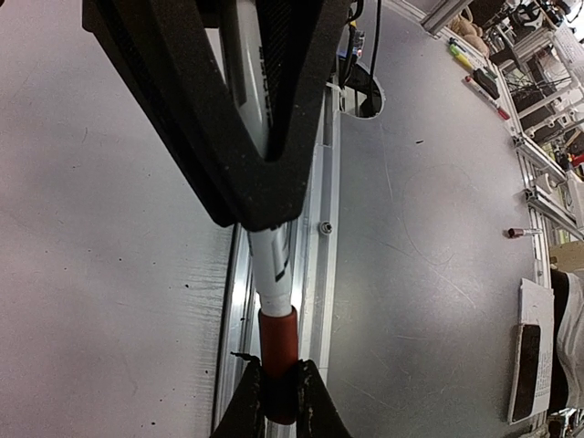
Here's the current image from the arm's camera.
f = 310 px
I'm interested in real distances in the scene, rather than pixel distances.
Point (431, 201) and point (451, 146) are twelve centimetres apart.
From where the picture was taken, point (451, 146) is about forty centimetres away.
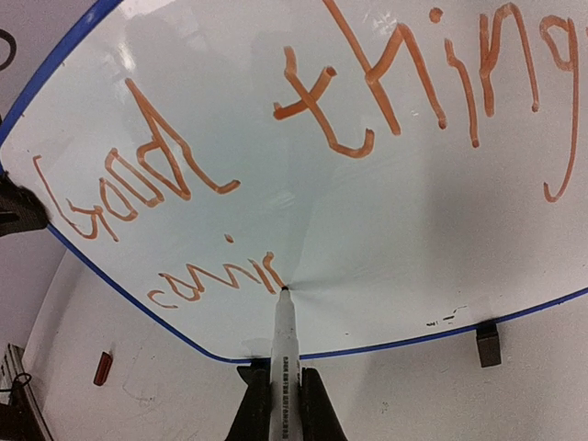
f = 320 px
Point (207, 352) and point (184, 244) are thirteen centimetres apart.
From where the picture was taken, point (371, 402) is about eighteen centimetres away.
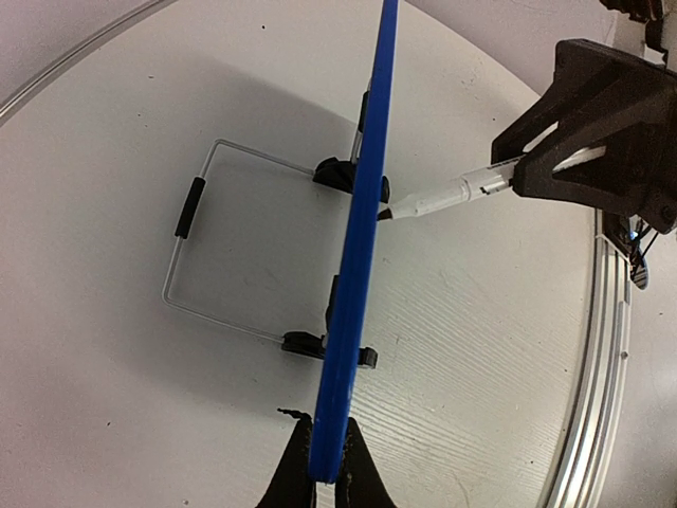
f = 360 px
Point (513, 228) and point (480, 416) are twenty-three centimetres apart.
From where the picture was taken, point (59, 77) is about thirty centimetres away.
